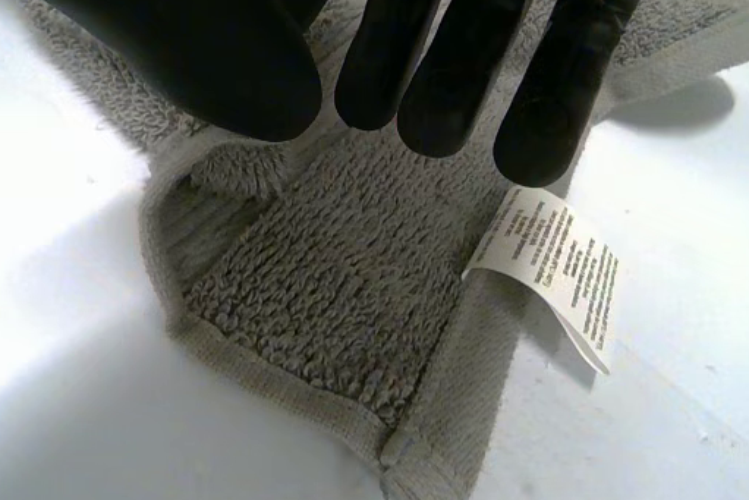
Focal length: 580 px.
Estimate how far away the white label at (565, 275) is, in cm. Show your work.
Real span ≈ 3.8 cm
Edge pixels: (490, 223), (612, 307)
Span in the image = √((612 − 490)² + (307 − 223)²) = 148 px
Distance = focal length × real span ÷ span in the image = 580 × 3.8 ÷ 148 = 14.9 cm
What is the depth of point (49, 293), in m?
0.111
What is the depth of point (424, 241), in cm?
14.8
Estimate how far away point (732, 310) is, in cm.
18.3
